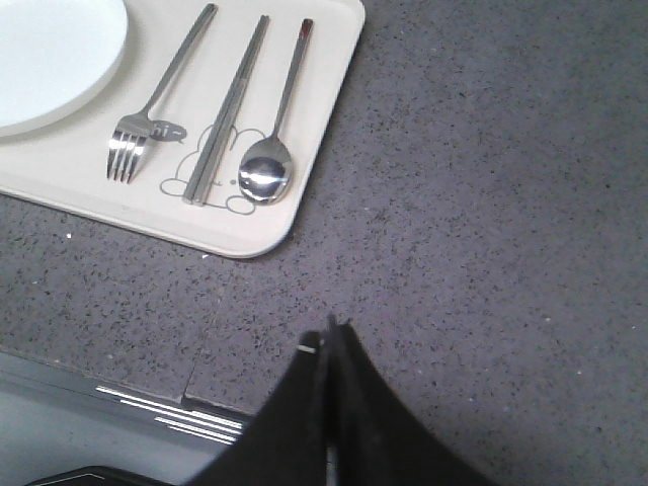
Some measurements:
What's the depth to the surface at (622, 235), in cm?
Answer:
The camera is 34.3 cm from the surface at (622, 235).
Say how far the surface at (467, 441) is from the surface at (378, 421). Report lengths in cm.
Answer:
About 23.3 cm apart.
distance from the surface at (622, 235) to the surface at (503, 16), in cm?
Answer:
It's about 22.2 cm.
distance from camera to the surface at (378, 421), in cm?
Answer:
7.6 cm from the camera.
